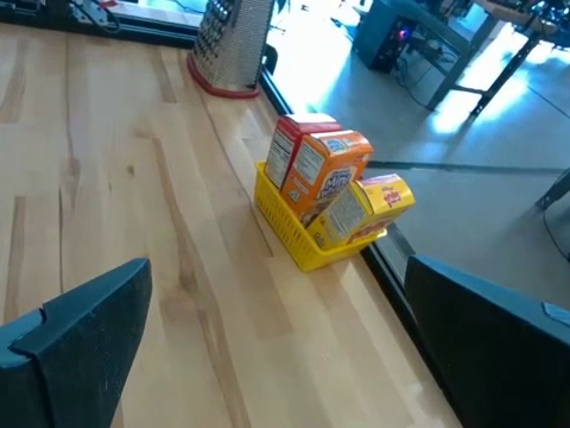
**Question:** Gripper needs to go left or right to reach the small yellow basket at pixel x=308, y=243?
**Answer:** right

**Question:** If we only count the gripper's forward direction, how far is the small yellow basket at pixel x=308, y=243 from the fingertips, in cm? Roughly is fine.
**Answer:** 30

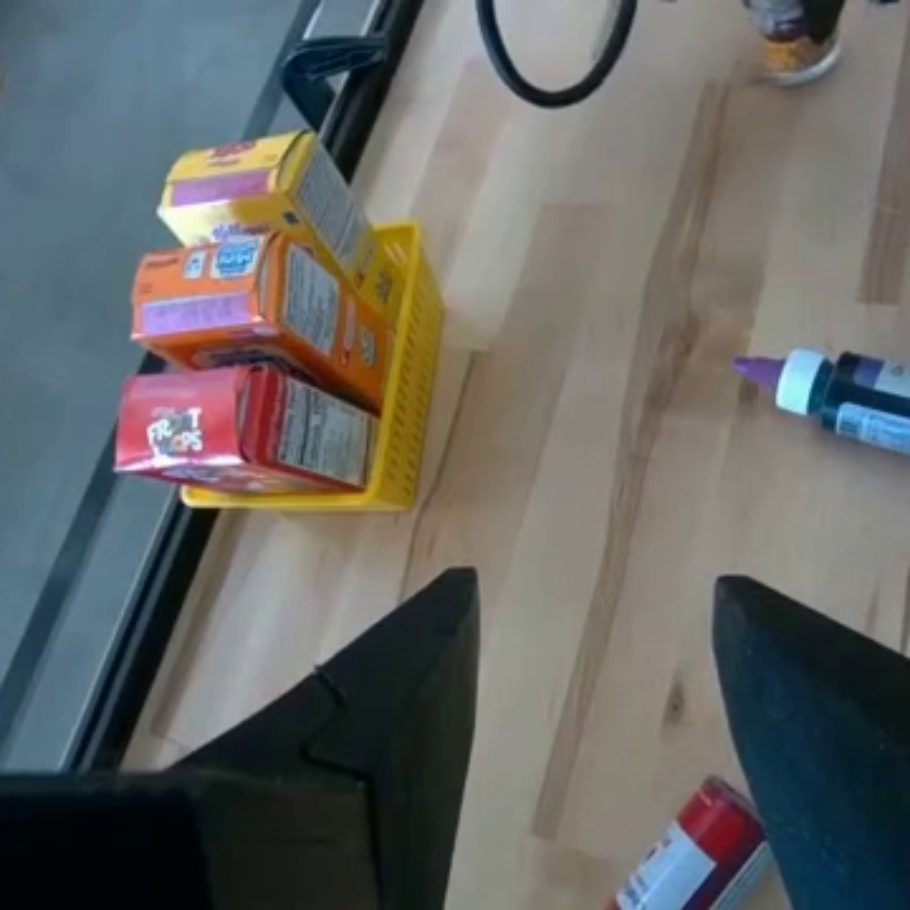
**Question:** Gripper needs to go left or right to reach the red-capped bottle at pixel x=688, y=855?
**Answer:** right

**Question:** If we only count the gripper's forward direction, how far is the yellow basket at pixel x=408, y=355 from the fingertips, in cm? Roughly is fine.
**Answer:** 30

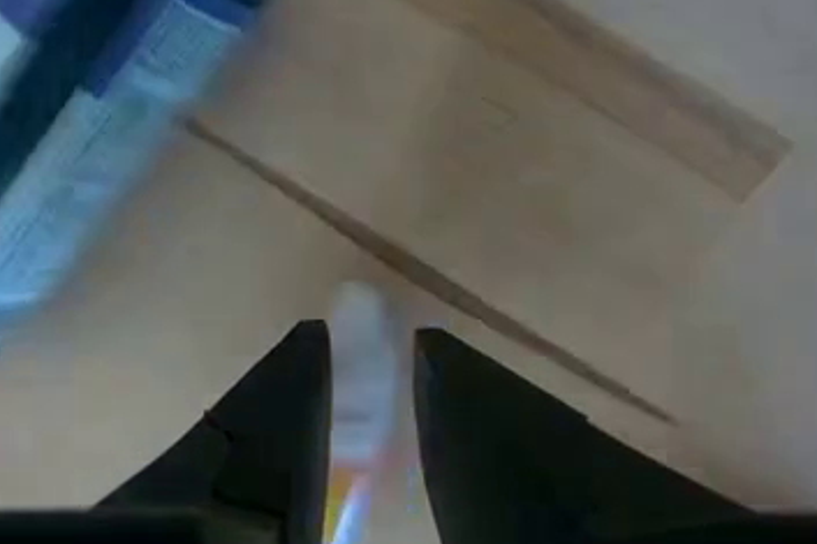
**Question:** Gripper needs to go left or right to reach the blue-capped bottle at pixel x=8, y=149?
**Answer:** left

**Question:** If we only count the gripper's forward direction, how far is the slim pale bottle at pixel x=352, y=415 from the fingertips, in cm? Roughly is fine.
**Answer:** 2

